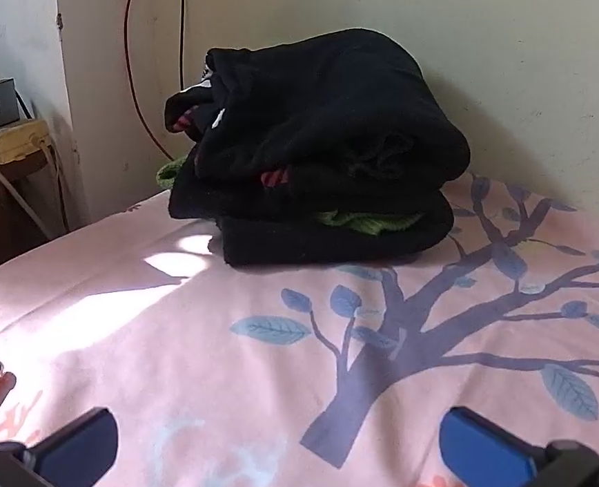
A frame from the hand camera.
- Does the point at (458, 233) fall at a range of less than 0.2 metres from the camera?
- Nope
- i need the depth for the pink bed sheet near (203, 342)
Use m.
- 0.281 metres
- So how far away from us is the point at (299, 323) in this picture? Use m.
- 0.296 metres
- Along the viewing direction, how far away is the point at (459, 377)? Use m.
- 0.253 metres
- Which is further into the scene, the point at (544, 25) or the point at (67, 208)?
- The point at (67, 208)
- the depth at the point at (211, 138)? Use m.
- 0.395 metres
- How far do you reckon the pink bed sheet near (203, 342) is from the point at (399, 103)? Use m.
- 0.239 metres
